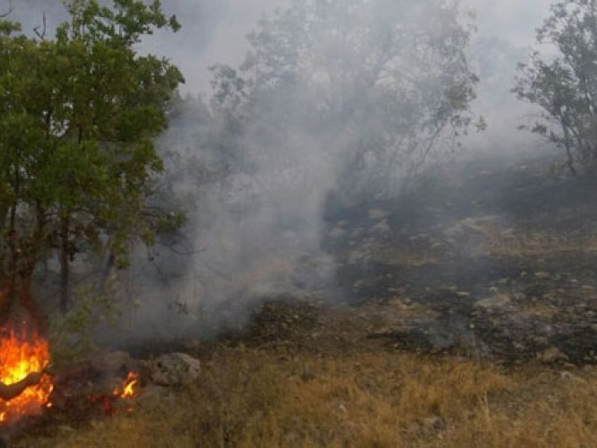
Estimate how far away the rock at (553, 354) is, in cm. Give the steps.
Endpoints: (539, 358), (568, 355)
Real span ≈ 29.4 cm
Apparent span = √((568 - 539)² + (358 - 355)²) = 29 px
Focal length ≈ 620 px
Distance from the camera = focal length × real span / apparent span = 620 × 29.4 / 29 = 628.6 cm
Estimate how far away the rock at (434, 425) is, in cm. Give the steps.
Endpoints: (420, 424), (445, 423)
Real span ≈ 20.5 cm
Apparent span = √((445 - 420)² + (424 - 423)²) = 25 px
Distance from the camera = focal length × real span / apparent span = 620 × 20.5 / 25 = 508.4 cm
